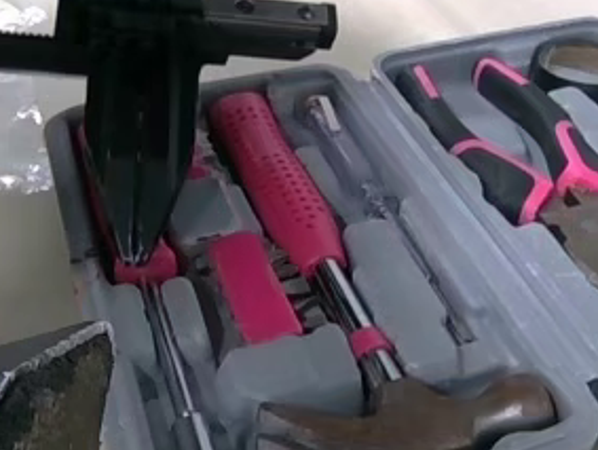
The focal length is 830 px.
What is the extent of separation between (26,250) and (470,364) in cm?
15.5

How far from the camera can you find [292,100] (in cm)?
32.9

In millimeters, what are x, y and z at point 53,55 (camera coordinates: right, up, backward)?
(-77, 53, -269)

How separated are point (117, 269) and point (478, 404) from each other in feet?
0.367

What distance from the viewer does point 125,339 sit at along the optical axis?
0.768ft

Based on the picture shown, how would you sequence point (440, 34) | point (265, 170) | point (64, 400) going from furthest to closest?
point (440, 34) → point (265, 170) → point (64, 400)

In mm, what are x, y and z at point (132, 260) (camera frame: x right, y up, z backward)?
(-49, -11, -243)

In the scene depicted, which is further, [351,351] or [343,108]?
[343,108]

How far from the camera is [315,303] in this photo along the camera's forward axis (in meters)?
0.245

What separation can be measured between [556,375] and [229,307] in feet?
0.305

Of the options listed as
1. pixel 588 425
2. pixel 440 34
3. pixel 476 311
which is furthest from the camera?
pixel 440 34

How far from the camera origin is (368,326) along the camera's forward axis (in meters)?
0.233

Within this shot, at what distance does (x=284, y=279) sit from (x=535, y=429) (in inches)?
3.42

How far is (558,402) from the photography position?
213mm

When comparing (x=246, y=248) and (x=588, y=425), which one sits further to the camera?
(x=246, y=248)

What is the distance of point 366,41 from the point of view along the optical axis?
0.385 meters

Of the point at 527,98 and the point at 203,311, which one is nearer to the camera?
the point at 203,311

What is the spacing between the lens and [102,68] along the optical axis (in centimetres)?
25.8

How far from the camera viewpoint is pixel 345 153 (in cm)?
30.3

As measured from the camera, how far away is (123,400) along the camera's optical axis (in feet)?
0.706

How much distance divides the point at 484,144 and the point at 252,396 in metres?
0.131

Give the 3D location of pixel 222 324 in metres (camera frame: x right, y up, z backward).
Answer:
(-0.022, -0.029, -0.238)
